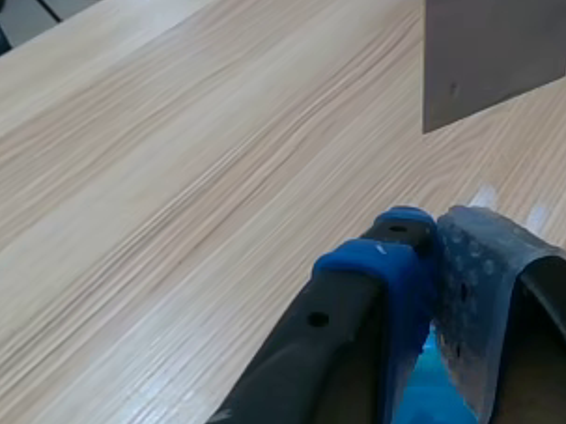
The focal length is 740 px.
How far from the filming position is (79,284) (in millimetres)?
371

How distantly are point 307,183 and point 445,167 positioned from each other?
0.082 metres

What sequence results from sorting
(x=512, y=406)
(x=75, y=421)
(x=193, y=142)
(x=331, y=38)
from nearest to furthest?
(x=512, y=406) → (x=75, y=421) → (x=193, y=142) → (x=331, y=38)

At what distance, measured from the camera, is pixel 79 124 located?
0.470 m

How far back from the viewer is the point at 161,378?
1.073ft

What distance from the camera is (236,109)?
473 millimetres

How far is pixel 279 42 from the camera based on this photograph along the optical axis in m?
0.532

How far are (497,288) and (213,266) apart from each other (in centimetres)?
28.1

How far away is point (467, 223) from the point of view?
0.383 feet

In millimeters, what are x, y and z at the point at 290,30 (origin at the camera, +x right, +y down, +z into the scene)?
(6, -131, 542)

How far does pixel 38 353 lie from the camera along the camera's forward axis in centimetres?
34.1

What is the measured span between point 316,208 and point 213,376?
11.8cm

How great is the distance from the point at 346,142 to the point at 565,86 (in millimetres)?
160

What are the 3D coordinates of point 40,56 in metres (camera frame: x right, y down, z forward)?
(-0.165, -0.106, 0.529)

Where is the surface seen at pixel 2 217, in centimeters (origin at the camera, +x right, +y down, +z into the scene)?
(-14.8, 0.4, 41.0)

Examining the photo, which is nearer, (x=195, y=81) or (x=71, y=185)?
(x=71, y=185)

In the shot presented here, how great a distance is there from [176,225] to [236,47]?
181mm

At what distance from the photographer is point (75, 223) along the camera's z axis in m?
0.403

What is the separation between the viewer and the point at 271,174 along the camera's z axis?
425mm

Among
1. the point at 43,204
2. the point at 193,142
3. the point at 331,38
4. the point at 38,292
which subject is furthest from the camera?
the point at 331,38

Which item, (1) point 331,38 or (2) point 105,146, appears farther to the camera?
(1) point 331,38

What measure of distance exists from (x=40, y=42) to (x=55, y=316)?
0.260 meters

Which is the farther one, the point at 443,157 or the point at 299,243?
the point at 443,157
